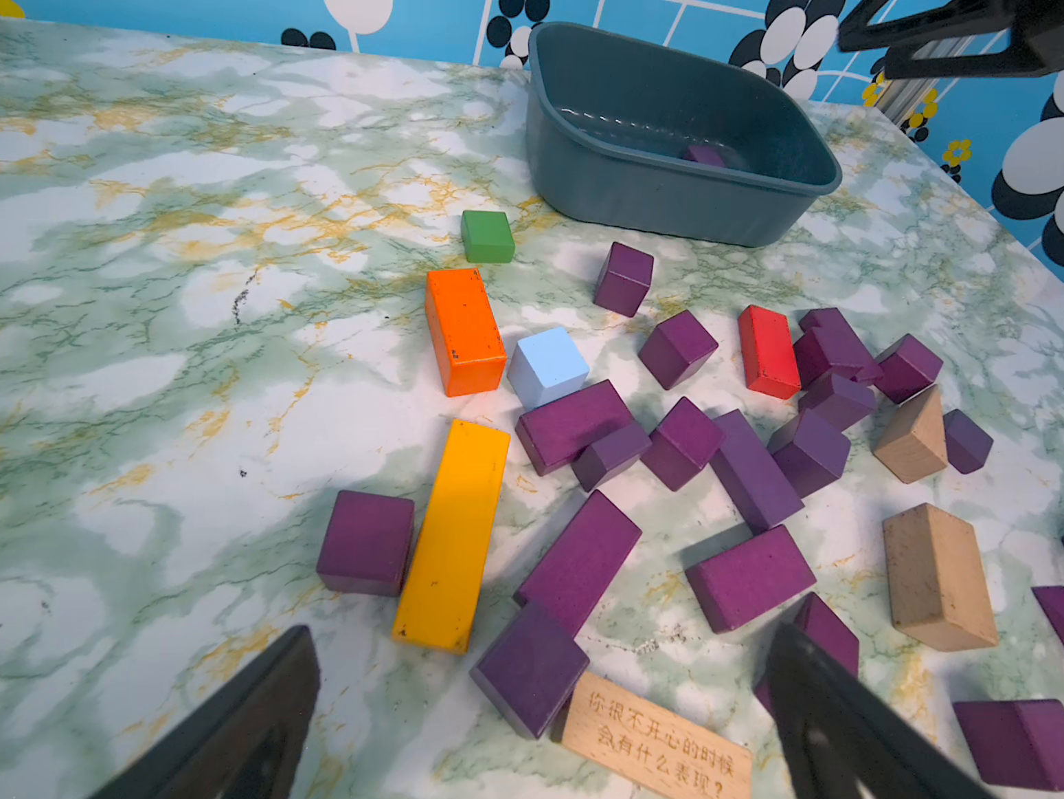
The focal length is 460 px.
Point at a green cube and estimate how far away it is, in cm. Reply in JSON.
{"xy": [485, 230], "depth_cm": 30.0}
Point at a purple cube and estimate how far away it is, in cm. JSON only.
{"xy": [573, 574], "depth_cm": 20.1}
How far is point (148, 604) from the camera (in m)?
0.170
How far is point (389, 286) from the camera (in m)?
0.275
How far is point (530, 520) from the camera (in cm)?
22.3
